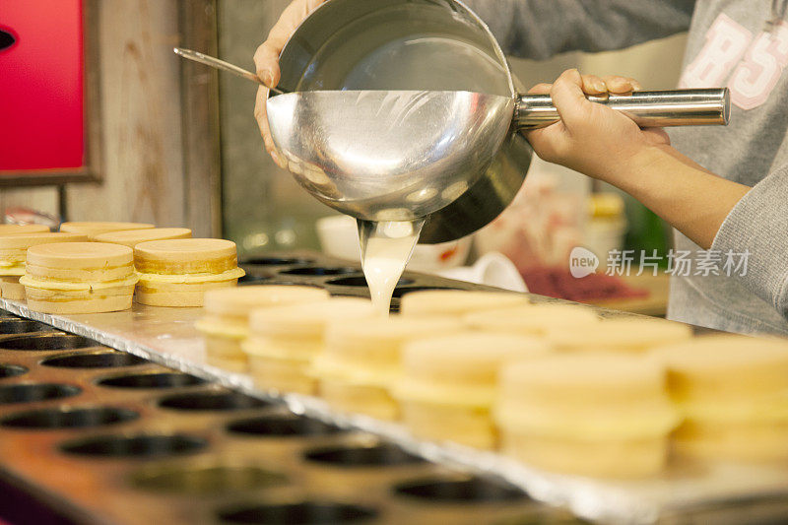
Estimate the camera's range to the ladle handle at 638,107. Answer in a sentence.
From the lens, the ladle handle at 638,107 is about 85.5 cm away.
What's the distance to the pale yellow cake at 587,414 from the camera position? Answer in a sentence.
The depth of the pale yellow cake at 587,414 is 61.1 cm.
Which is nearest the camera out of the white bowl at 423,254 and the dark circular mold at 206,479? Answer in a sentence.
Comparing how far the white bowl at 423,254 and the dark circular mold at 206,479 are from the camera, the nearer is the dark circular mold.
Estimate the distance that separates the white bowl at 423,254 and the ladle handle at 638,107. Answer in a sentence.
The ladle handle at 638,107 lies at a distance from the white bowl at 423,254 of about 61.8 cm.
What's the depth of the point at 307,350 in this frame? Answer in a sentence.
The z-distance from the camera to the point at 307,350 is 73.3 cm.
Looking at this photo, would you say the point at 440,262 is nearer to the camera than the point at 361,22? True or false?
false
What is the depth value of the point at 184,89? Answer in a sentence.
Looking through the camera, the point at 184,89 is about 153.1 cm away.
